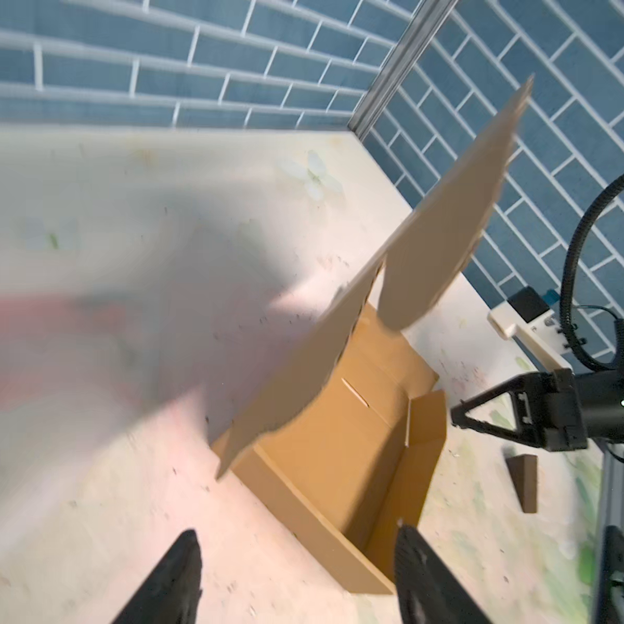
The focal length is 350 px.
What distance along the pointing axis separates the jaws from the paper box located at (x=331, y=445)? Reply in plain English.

Moving straight along its axis, the tool tip reaches the level of the paper box located at (x=331, y=445) after 182 mm.

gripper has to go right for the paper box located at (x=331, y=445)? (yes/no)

Yes

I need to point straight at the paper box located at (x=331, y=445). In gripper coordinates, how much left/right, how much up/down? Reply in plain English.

To line the gripper up with the paper box located at (x=331, y=445) in its own frame, it should move 31 mm right and 142 mm down.

